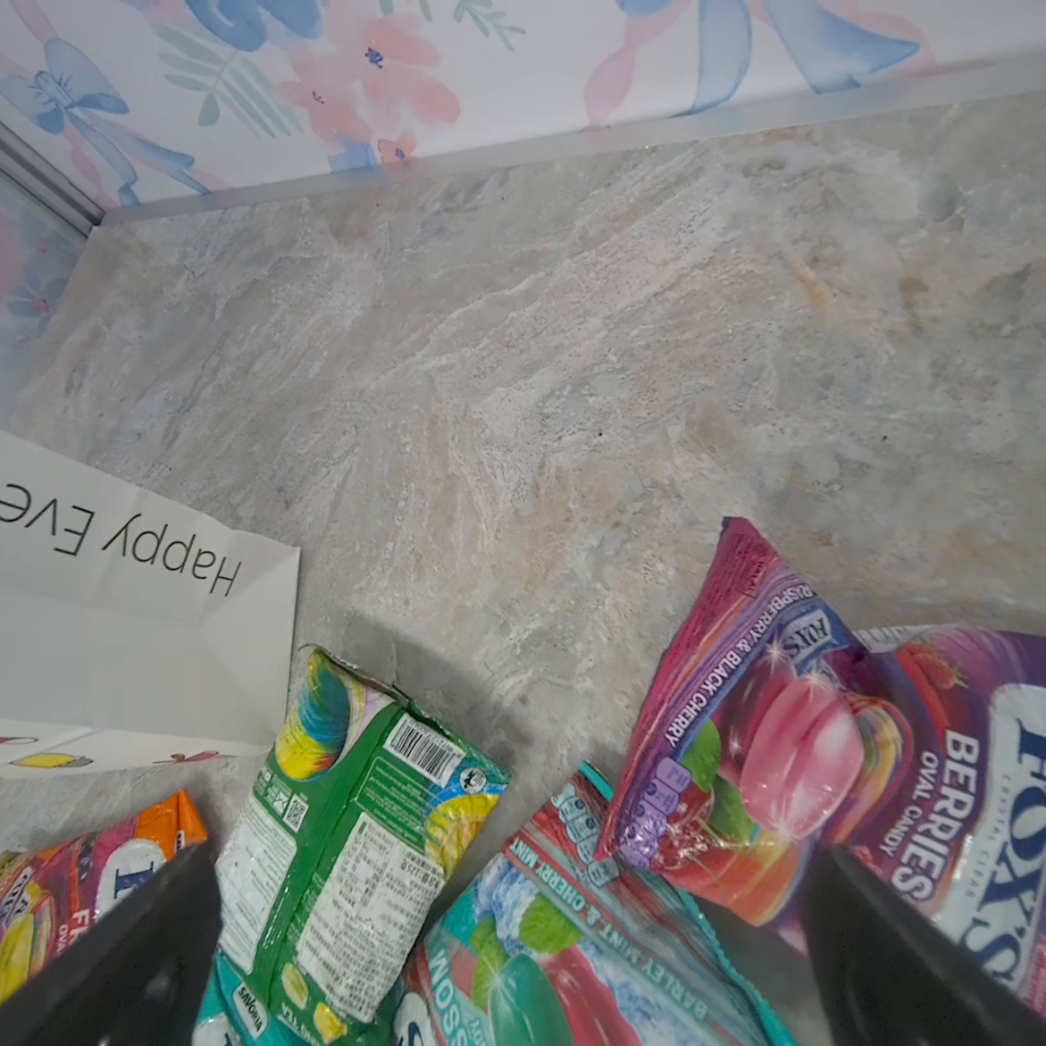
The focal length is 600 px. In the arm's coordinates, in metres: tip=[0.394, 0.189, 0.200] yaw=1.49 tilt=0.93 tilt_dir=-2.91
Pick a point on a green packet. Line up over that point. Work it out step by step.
Green packet: at (377, 790)
Where the gripper would land: (658, 837)
Gap right in the image ≈ -0.124 m
Gap up in the image ≈ 0.016 m
Image right, in the arm's axes = (cos(yaw), sin(yaw)) = (cos(1.49), sin(1.49)) = (0.081, 0.997)
Image up, in the arm's axes = (-sin(yaw), cos(yaw)) = (-0.997, 0.081)
Move = gap right × image right + gap up × image up = -0.124 × (0.081, 0.997) + 0.016 × (-0.997, 0.081) = (-0.026, -0.122) m
Goal = tip + move = (0.394, 0.189) + (-0.026, -0.122) = (0.368, 0.067) m
Length of the move = √((-0.026)² + (-0.122)²) = 0.125 m
Lined up to begin with (within 0.02 m)? 0.125 ≥ 0.02, so no
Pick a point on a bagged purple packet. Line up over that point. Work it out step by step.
Bagged purple packet: at (961, 749)
Where the gripper would land: (658, 837)
Gap right in the image ≈ 0.097 m
Gap up in the image ≈ 0.024 m
Image right, in the arm's axes = (cos(yaw), sin(yaw)) = (cos(1.49), sin(1.49)) = (0.081, 0.997)
Image up, in the arm's axes = (-sin(yaw), cos(yaw)) = (-0.997, 0.081)
Move = gap right × image right + gap up × image up = 0.097 × (0.081, 0.997) + 0.024 × (-0.997, 0.081) = (-0.016, 0.099) m
Goal = tip + move = (0.394, 0.189) + (-0.016, 0.099) = (0.378, 0.288) m
Length of the move = √((-0.016)² + 0.099²) = 0.100 m
Lined up to begin with (within 0.02 m)? 0.100 ≥ 0.02, so no
